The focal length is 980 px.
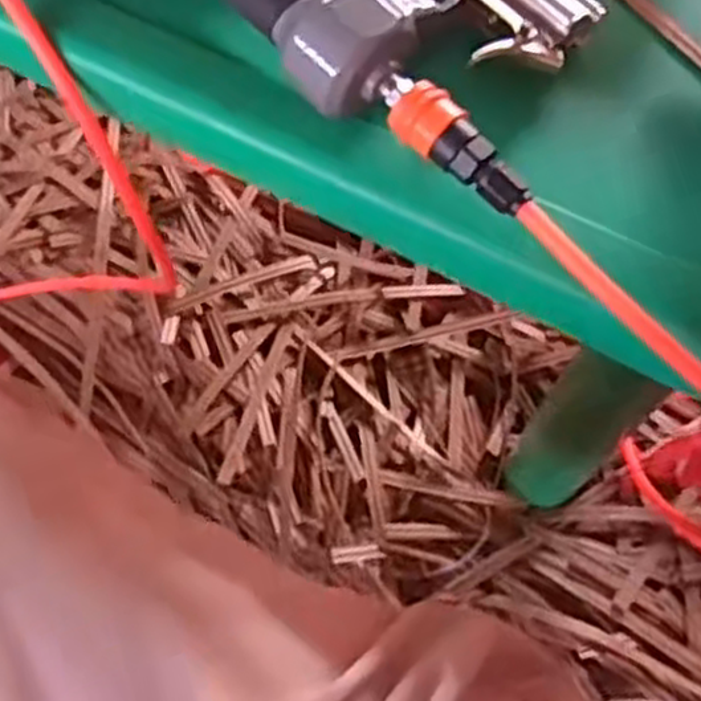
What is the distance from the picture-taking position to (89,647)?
393 millimetres

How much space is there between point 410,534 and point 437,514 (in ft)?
0.099

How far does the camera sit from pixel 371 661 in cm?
41.9

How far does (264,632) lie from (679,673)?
0.497 m

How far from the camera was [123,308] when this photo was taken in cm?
86.8

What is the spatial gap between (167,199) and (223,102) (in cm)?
48.7

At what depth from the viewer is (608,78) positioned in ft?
1.542

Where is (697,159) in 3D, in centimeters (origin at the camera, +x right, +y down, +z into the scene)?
(16.1, -9.0, 45.5)

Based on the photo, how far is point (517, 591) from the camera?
0.817 metres

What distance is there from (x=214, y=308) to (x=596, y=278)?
1.785ft

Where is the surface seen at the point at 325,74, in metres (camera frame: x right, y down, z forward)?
(-0.011, -0.116, 0.398)

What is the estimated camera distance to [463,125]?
0.396 m

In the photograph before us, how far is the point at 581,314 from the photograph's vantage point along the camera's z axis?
435 mm

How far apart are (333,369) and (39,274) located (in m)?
0.283

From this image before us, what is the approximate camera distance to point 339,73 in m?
0.394

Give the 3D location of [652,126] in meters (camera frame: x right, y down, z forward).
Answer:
(0.144, -0.108, 0.463)

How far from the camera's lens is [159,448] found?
0.853m

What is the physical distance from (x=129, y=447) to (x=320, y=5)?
21.48 inches
